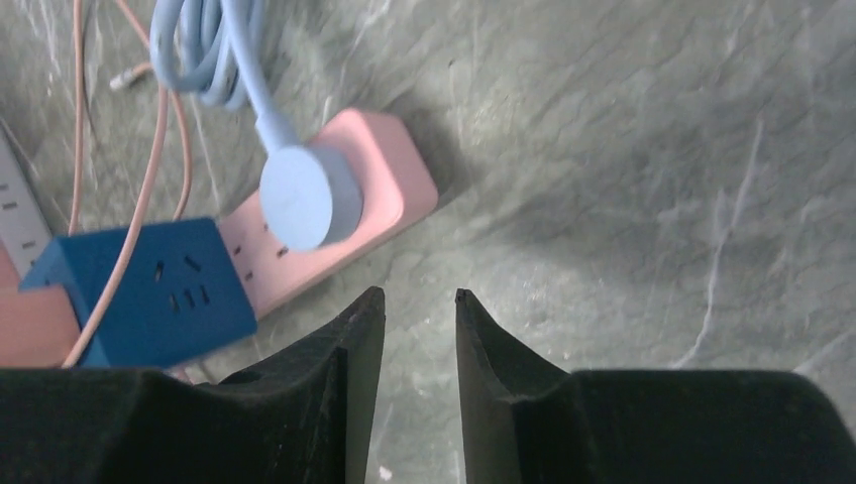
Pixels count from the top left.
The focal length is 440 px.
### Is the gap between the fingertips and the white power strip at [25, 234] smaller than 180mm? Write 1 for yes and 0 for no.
0

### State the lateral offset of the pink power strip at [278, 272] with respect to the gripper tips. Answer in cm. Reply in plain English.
The arm's lateral step to align the jaws with the pink power strip at [278, 272] is 6.1cm left.

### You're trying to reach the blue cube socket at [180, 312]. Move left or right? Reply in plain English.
From the hand's current position, the blue cube socket at [180, 312] is to the left.

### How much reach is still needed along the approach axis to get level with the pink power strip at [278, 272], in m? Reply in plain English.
Along where the gripper points, the separation between its tips and the pink power strip at [278, 272] is 0.026m.

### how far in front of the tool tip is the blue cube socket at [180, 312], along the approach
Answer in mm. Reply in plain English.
Counting only the direction the gripper points, the blue cube socket at [180, 312] is ahead of the jaw tips by 6mm.

